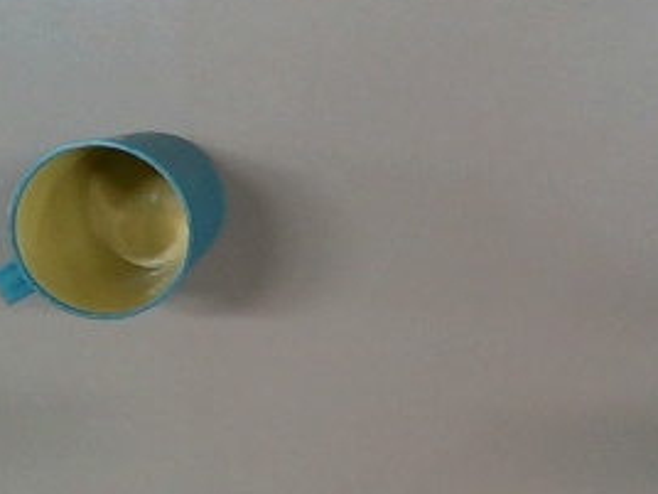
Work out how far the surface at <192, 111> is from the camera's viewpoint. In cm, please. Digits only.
51.7
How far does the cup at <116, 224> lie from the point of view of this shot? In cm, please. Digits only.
52.3
